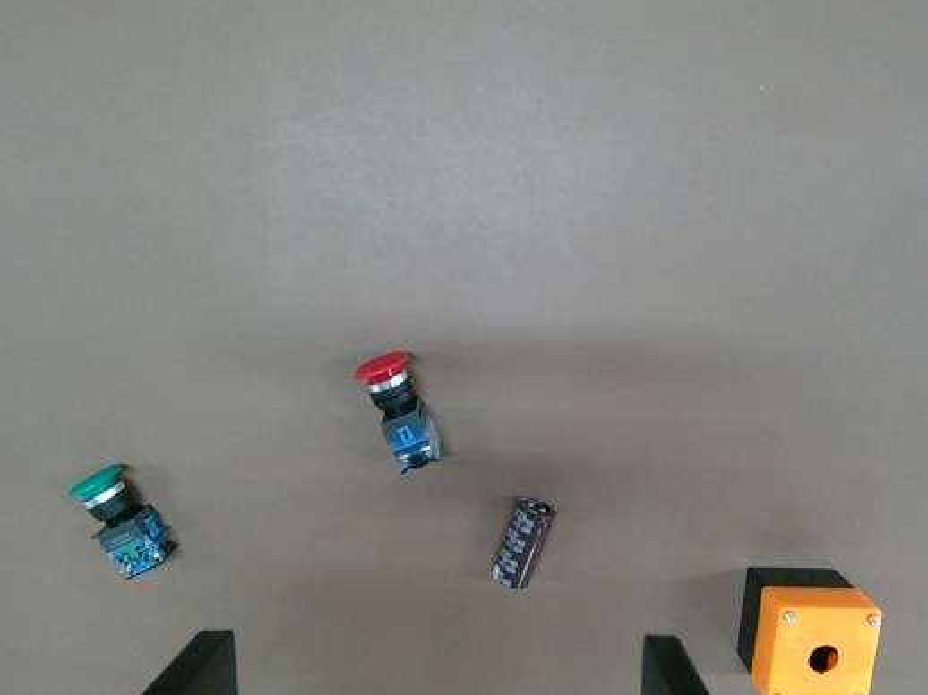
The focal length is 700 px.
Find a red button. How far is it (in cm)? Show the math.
Pixel: (386, 366)
Endpoints: (360, 379), (408, 355)
Apparent size = √((408 - 360)² + (379 - 355)²) = 54 px
True size ≈ 3.7 cm
Depth = focal length × true size / apparent size = 700 × 3.7 / 54 = 48.0 cm
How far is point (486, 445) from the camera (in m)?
0.510
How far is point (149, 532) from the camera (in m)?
0.501
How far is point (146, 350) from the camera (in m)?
0.493
